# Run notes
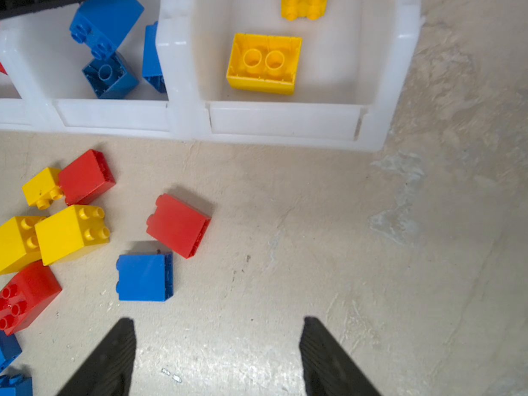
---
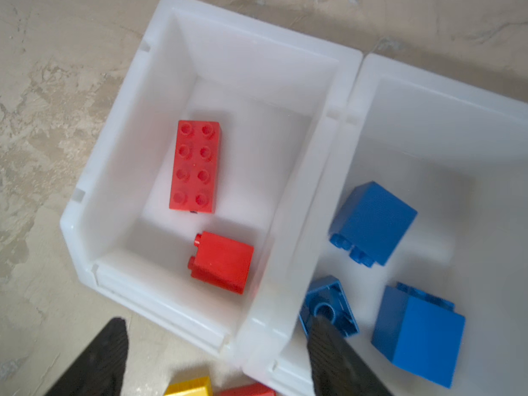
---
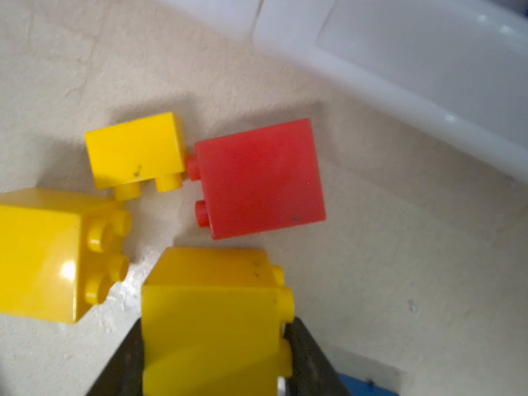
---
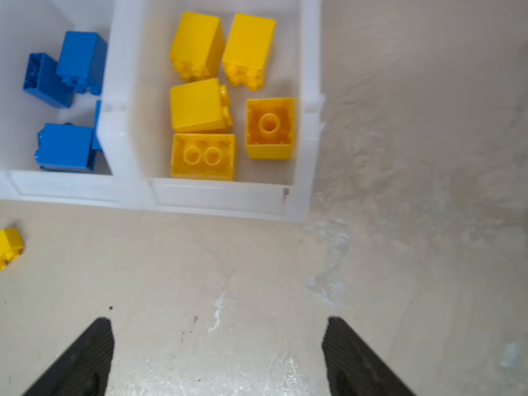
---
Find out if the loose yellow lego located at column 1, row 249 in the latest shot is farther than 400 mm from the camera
no
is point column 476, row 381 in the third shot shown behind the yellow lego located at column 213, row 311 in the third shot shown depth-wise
yes
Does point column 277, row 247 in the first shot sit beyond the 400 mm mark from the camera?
no
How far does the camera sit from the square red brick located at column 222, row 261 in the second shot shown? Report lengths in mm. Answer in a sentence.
The distance between the lens and the square red brick located at column 222, row 261 in the second shot shown is 203 mm.
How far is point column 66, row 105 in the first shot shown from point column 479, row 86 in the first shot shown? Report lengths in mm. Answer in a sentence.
Taking depth into account, point column 66, row 105 in the first shot shown and point column 479, row 86 in the first shot shown are 286 mm apart.
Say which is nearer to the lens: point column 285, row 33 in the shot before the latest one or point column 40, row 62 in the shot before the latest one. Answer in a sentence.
When point column 285, row 33 in the shot before the latest one and point column 40, row 62 in the shot before the latest one are compared by distance to the camera, the closer is point column 285, row 33 in the shot before the latest one.
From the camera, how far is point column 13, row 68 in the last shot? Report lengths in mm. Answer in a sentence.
Point column 13, row 68 in the last shot lies at roughly 194 mm from the camera.
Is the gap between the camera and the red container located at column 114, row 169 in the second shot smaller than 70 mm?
no
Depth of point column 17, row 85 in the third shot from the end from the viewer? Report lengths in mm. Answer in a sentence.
Seen from the camera, point column 17, row 85 in the third shot from the end lies at a depth of 229 mm.
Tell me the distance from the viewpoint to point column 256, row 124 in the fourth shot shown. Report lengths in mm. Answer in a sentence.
The picture puts point column 256, row 124 in the fourth shot shown at a depth of 199 mm.
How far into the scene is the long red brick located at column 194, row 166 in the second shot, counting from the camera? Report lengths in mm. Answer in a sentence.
In camera coordinates, the long red brick located at column 194, row 166 in the second shot has a depth of 206 mm.
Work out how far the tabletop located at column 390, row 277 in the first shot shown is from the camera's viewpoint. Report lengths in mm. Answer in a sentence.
The tabletop located at column 390, row 277 in the first shot shown sits 209 mm from the camera.
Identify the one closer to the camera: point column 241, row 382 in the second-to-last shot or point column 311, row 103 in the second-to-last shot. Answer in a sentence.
Measured from the camera, the closer of point column 241, row 382 in the second-to-last shot and point column 311, row 103 in the second-to-last shot is point column 241, row 382 in the second-to-last shot.
